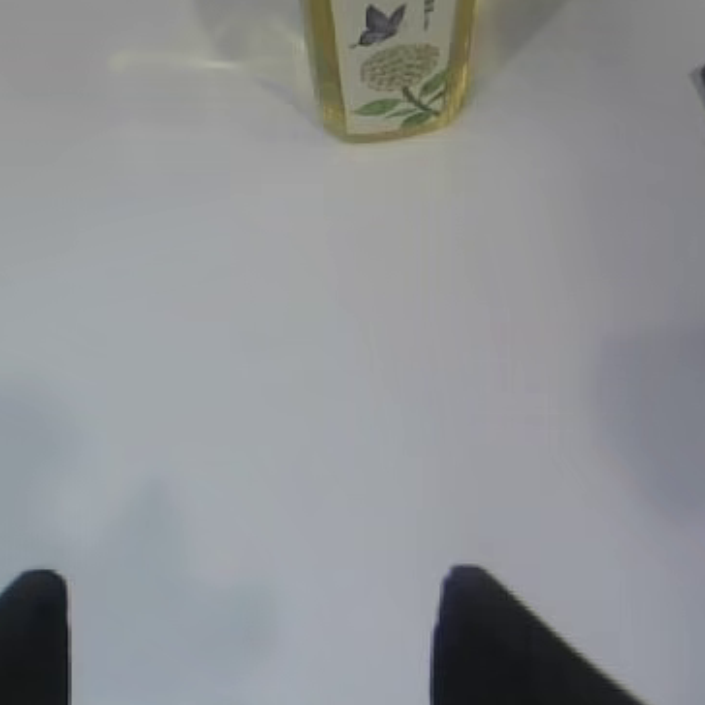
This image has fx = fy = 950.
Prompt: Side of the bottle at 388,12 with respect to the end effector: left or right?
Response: Right

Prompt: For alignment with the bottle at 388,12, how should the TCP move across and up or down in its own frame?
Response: Right by 49 mm, up by 73 mm

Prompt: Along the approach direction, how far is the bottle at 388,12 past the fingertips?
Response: 247 mm

